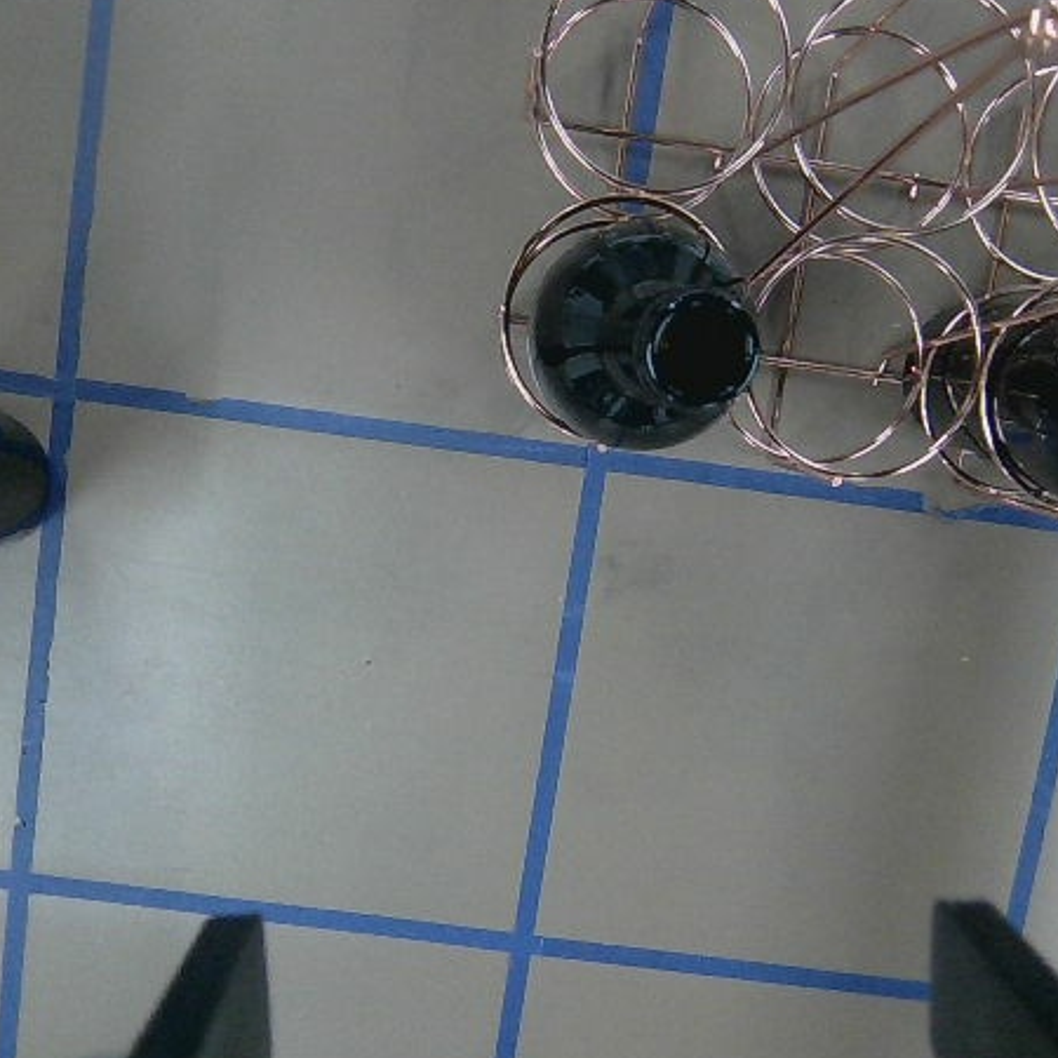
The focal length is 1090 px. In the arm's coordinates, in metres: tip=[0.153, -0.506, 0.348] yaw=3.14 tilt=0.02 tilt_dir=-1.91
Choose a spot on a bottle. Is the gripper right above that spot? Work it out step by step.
Bottle: pixel (643, 330)
Where the gripper would land: (534, 597)
Error right in the picture ≈ 0.021 m
Error up in the picture ≈ 0.097 m
Picture right, in the arm's axes = (cos(yaw), sin(yaw)) = (cos(3.14), sin(3.14)) = (-1.000, 0.002)
Picture up, in the arm's axes = (-sin(yaw), cos(yaw)) = (-0.002, -1.000)
Move = error right * picture right + error up * picture up = 0.021 * (-1.000, 0.002) + 0.097 * (-0.002, -1.000) = (-0.021, -0.097) m
Target = tip + move = (0.153, -0.506) + (-0.021, -0.097) = (0.132, -0.603) m
Distance to move = sqrt((-0.021)^2 + (-0.097)^2) = 0.099 m
Lined up (within 0.02 m)? 0.099 >= 0.02, so no
